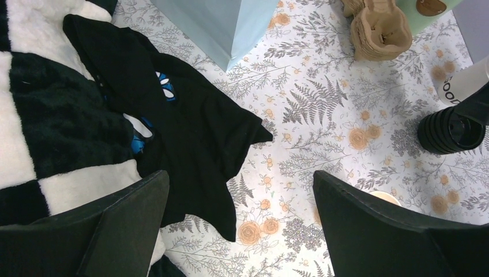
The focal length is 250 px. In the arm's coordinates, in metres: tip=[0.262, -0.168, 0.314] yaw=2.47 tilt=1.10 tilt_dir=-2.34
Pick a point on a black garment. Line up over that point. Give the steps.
Black garment: pixel (209, 130)
Where the gripper would land: (213, 186)
Gap right in the picture ~ -0.008 m
Gap up in the picture ~ 0.096 m
Picture right, in the arm's axes = (cos(yaw), sin(yaw)) = (cos(2.47), sin(2.47)) = (-0.783, 0.622)
Picture up, in the arm's axes = (-sin(yaw), cos(yaw)) = (-0.622, -0.783)
Move = gap right * picture right + gap up * picture up = -0.008 * (-0.783, 0.622) + 0.096 * (-0.622, -0.783) = (-0.053, -0.080) m
Target = tip + move = (0.262, -0.168) + (-0.053, -0.080) = (0.209, -0.248) m
Distance to move = sqrt((-0.053)**2 + (-0.080)**2) = 0.096 m
Lined up before moving (within 0.02 m)? 0.096 >= 0.02, so no
